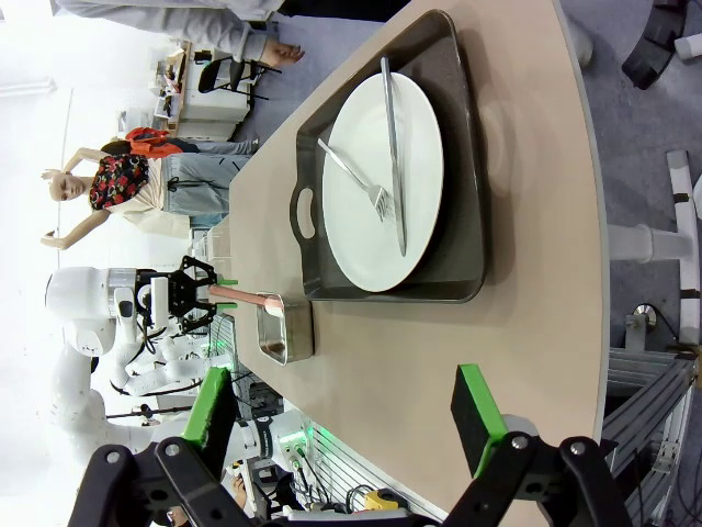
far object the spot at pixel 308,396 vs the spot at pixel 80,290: the spot at pixel 308,396
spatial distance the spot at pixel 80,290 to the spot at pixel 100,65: 465.4 centimetres
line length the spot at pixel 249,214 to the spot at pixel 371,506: 78.1 centimetres
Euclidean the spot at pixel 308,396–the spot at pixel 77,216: 416.4 centimetres
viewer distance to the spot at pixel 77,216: 358.2 centimetres
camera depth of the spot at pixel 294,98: 300.6 centimetres
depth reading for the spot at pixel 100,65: 357.4 centimetres
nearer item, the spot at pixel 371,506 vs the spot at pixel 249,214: the spot at pixel 371,506
